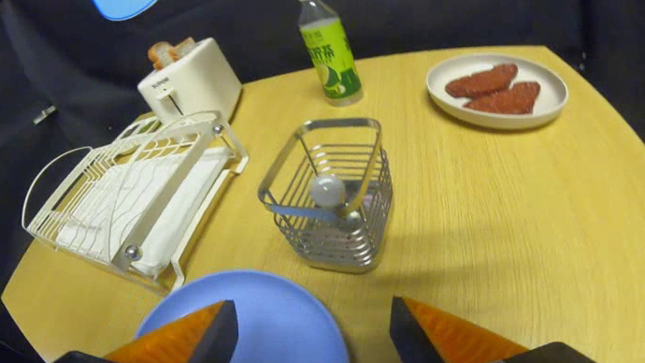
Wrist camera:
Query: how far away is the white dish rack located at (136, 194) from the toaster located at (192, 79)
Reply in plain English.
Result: Somewhere around 0.239 meters.
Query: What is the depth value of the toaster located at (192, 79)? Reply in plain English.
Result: About 0.442 meters from the camera.
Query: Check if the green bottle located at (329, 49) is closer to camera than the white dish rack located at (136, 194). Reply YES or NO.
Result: YES
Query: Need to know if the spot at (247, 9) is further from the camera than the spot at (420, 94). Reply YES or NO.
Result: YES
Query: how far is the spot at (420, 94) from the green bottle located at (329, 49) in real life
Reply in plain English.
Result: My estimate is 0.154 meters.
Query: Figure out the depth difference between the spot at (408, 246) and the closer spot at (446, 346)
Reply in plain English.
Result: 0.155 meters more distance.
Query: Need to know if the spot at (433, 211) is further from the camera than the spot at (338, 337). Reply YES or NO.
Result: YES
